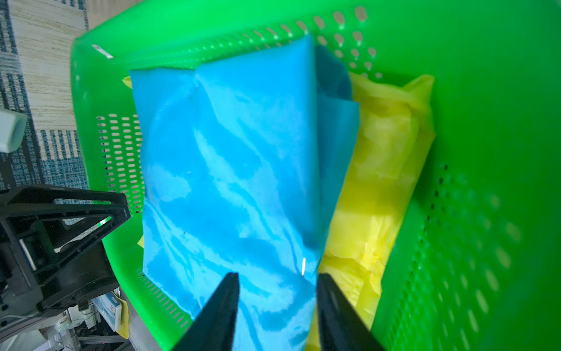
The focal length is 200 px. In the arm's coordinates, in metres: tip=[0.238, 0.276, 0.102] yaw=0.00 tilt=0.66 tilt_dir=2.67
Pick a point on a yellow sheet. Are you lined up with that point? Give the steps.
Yellow sheet: at (396, 132)
Where the gripper would land if lowered vertically: (300, 263)
Gap right in the image ≈ 0.038 m
Gap up in the image ≈ 0.069 m
Image right, in the arm's axes = (cos(yaw), sin(yaw)) = (cos(0.00), sin(0.00)) = (1.000, 0.000)
Image up, in the arm's axes = (-sin(yaw), cos(yaw)) = (0.000, 1.000)
Move = gap right × image right + gap up × image up = 0.038 × (1.000, 0.000) + 0.069 × (0.000, 1.000) = (0.038, 0.069) m
New position = tip + move = (0.238, 0.276) + (0.038, 0.069) = (0.276, 0.345) m
Distance to move = √(0.038² + 0.069²) = 0.079 m
Lined up (within 0.02 m)? 0.079 ≥ 0.02, so no
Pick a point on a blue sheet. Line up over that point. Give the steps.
Blue sheet: at (250, 123)
Where the gripper would land if lowered vertically: (300, 263)
Gap right in the image ≈ -0.032 m
Gap up in the image ≈ 0.073 m
Image right, in the arm's axes = (cos(yaw), sin(yaw)) = (cos(0.00), sin(0.00)) = (1.000, 0.000)
Image up, in the arm's axes = (-sin(yaw), cos(yaw)) = (0.000, 1.000)
Move = gap right × image right + gap up × image up = -0.032 × (1.000, 0.000) + 0.073 × (0.000, 1.000) = (-0.032, 0.073) m
New position = tip + move = (0.238, 0.276) + (-0.032, 0.073) = (0.206, 0.349) m
Distance to move = √((-0.032)² + 0.073²) = 0.080 m
Lined up before the move (within 0.02 m)? 0.080 ≥ 0.02, so no
